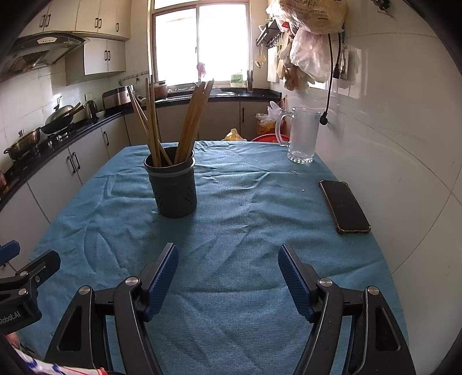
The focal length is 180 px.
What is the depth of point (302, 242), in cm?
25.3
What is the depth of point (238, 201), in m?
0.332
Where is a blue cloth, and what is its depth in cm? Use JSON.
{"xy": [228, 315], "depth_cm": 17.0}
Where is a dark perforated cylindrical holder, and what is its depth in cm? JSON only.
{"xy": [173, 185], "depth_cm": 25.7}
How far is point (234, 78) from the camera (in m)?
1.627
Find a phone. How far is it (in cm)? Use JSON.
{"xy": [348, 216], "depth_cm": 28.0}
